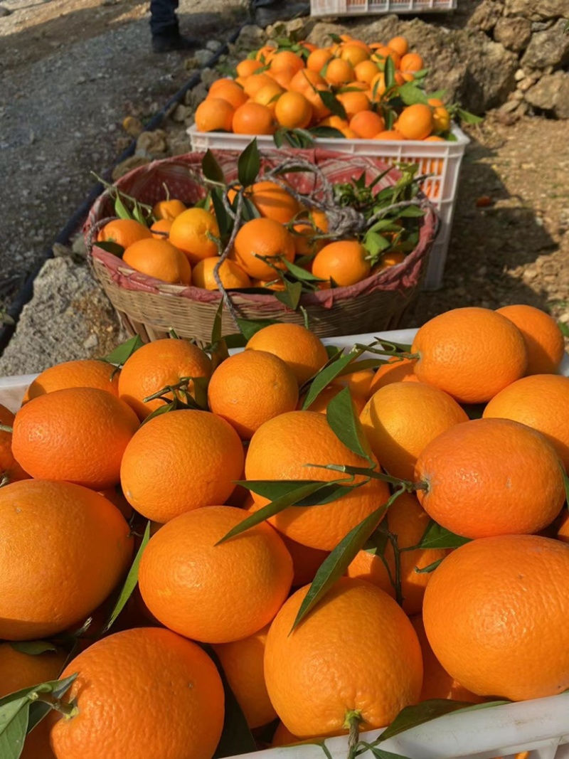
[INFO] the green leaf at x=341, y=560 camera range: 448 mm
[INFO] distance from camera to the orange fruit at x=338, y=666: 429 mm
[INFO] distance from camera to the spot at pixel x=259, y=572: 457 mm
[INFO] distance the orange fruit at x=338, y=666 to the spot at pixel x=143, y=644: 113 mm
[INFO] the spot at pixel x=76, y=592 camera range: 469 mm
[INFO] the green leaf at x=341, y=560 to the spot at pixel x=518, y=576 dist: 99 mm
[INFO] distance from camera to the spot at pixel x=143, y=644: 447 mm
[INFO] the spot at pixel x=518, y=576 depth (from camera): 432 mm
